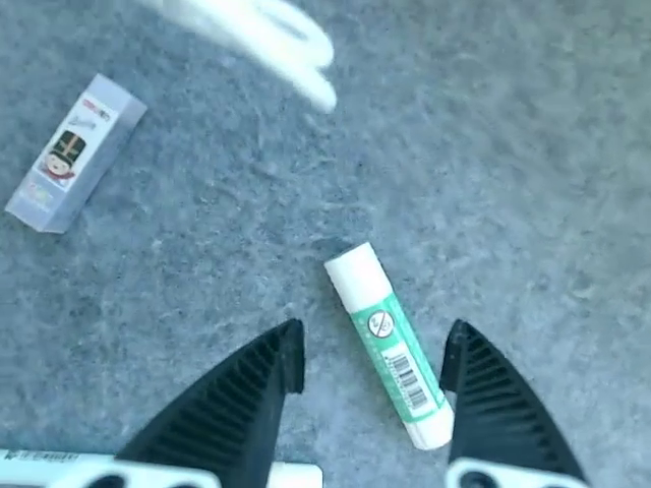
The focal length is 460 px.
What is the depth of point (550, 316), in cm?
19.6
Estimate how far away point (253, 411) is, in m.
0.09
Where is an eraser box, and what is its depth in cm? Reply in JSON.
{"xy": [76, 154], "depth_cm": 16.8}
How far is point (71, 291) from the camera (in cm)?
18.3
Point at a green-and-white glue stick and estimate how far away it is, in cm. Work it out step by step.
Location: (388, 345)
Opposite edges: (345, 252), (442, 446)
Size in pixels = √((442 - 345)² + (446 - 252)²) = 217 px
True size ≈ 8.2 cm
Depth = focal length × true size / size in pixels = 460 × 8.2 / 217 = 17.4 cm
